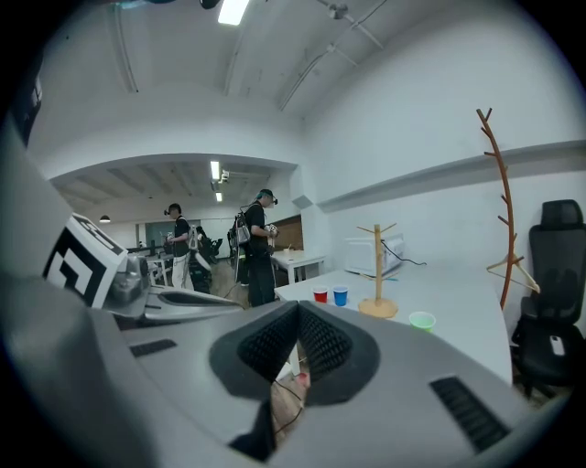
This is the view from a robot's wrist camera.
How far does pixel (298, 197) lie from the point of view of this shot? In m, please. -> 2.065 m.
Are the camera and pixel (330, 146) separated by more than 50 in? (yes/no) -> Yes.
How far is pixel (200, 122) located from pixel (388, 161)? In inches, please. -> 89.0 in.
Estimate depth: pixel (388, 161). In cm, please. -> 102.6 cm.
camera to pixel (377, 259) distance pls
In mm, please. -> 469 mm.
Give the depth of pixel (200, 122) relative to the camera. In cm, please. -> 129.2 cm.
